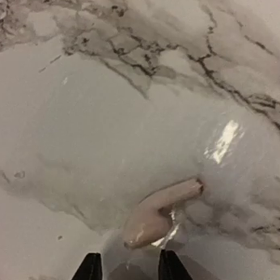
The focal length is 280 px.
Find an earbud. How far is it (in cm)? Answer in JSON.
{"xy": [161, 208], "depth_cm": 10.0}
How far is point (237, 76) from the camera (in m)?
0.104
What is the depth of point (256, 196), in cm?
9.3
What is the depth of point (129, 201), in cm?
10.5
